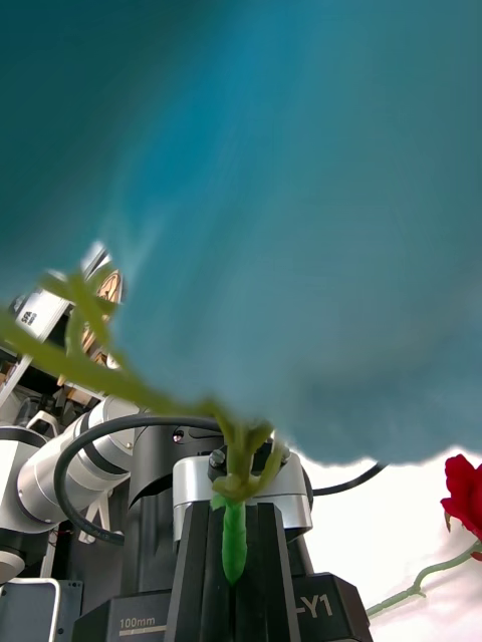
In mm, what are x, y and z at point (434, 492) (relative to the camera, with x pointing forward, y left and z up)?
(369, -187, -161)

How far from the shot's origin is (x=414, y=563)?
0.352 metres

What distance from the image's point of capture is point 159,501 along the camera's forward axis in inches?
7.04

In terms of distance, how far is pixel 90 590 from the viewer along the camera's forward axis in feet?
7.159

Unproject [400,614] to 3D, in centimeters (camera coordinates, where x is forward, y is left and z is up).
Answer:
(34.2, -14.4, -25.7)

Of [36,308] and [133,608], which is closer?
[133,608]

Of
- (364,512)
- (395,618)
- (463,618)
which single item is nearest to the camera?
(463,618)

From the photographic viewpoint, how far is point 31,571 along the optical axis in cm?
242.1

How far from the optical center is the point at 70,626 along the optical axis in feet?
6.745

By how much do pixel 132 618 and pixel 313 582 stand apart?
71 mm

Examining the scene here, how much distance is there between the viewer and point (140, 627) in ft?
0.458

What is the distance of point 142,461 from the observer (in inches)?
7.90

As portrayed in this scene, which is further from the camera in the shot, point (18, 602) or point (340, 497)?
point (18, 602)

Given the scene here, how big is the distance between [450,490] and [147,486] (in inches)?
9.57

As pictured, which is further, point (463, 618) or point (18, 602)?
point (18, 602)

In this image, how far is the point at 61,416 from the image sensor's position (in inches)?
118.66

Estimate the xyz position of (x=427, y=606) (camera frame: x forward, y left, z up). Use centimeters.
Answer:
(32.9, -16.2, -24.0)

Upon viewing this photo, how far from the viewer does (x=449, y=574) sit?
32.8 centimetres

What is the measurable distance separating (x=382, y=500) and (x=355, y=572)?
0.074 metres

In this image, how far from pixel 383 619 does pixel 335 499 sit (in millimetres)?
120

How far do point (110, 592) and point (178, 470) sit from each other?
238.7 cm

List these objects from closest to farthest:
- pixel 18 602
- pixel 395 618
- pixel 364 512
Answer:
pixel 395 618 → pixel 364 512 → pixel 18 602

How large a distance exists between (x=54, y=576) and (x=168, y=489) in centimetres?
297.1
